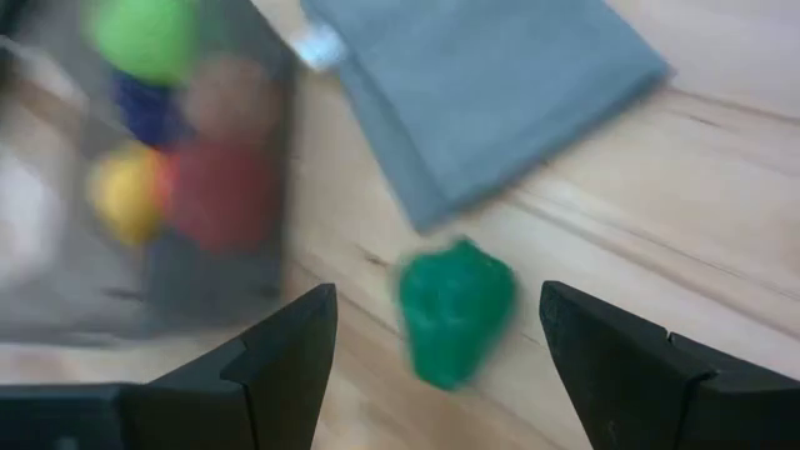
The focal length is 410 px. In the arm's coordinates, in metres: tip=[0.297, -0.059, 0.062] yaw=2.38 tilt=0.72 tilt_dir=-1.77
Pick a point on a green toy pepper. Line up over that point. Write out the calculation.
Green toy pepper: pixel (456, 281)
Spot straight below the gripper: (476, 301)
Error right in the image ≈ -0.007 m
Error up in the image ≈ 0.007 m
Image right, in the arm's axes = (cos(yaw), sin(yaw)) = (cos(2.38), sin(2.38)) = (-0.724, 0.690)
Image up, in the arm's axes = (-sin(yaw), cos(yaw)) = (-0.690, -0.724)
Move = error right × image right + error up × image up = -0.007 × (-0.724, 0.690) + 0.007 × (-0.690, -0.724) = (0.000, -0.010) m
New position = tip + move = (0.297, -0.059) + (0.000, -0.010) = (0.297, -0.069) m
Distance to move = √(0.000² + (-0.010)²) = 0.010 m
Lined up already (within 0.02 m)? 0.010 < 0.02, so yes
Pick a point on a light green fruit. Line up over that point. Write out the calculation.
Light green fruit: pixel (143, 31)
Spot straight below the gripper: (476, 301)
Error right in the image ≈ -0.161 m
Error up in the image ≈ 0.139 m
Image right, in the arm's axes = (cos(yaw), sin(yaw)) = (cos(2.38), sin(2.38)) = (-0.724, 0.690)
Image up, in the arm's axes = (-sin(yaw), cos(yaw)) = (-0.690, -0.724)
Move = error right × image right + error up × image up = -0.161 × (-0.724, 0.690) + 0.139 × (-0.690, -0.724) = (0.021, -0.212) m
New position = tip + move = (0.297, -0.059) + (0.021, -0.212) = (0.318, -0.271) m
Distance to move = √(0.021² + (-0.212)²) = 0.213 m
Lined up already (within 0.02 m)? 0.213 ≥ 0.02, so no
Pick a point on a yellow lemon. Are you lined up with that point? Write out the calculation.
Yellow lemon: pixel (123, 180)
Spot straight below the gripper: (476, 301)
Error right in the image ≈ -0.214 m
Error up in the image ≈ 0.075 m
Image right, in the arm's axes = (cos(yaw), sin(yaw)) = (cos(2.38), sin(2.38)) = (-0.724, 0.690)
Image up, in the arm's axes = (-sin(yaw), cos(yaw)) = (-0.690, -0.724)
Move = error right × image right + error up × image up = -0.214 × (-0.724, 0.690) + 0.075 × (-0.690, -0.724) = (0.103, -0.202) m
New position = tip + move = (0.297, -0.059) + (0.103, -0.202) = (0.400, -0.261) m
Distance to move = √(0.103² + (-0.202)²) = 0.227 m
Lined up (within 0.02 m)? 0.227 ≥ 0.02, so no
